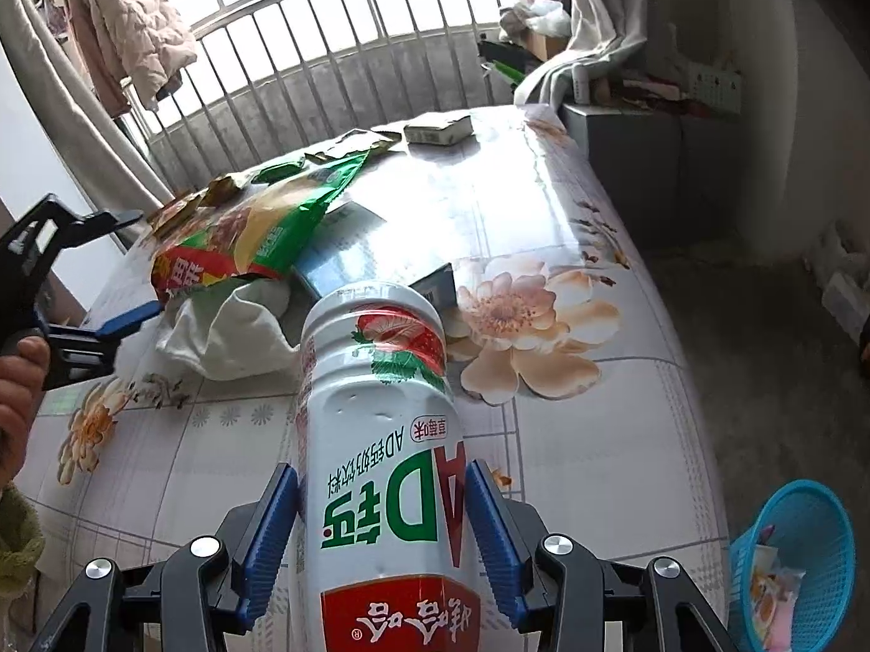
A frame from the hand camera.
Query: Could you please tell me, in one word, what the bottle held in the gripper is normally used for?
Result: Drinking.
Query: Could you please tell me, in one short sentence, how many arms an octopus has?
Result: An octopus has eight arms.
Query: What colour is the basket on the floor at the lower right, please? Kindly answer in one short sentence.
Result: The basket is blue.
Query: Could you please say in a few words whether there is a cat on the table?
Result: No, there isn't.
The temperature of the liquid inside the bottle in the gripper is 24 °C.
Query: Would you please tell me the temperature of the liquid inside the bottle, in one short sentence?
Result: The liquid is at 24 °C.
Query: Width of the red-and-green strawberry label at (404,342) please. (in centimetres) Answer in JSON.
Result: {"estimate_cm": 3.3}
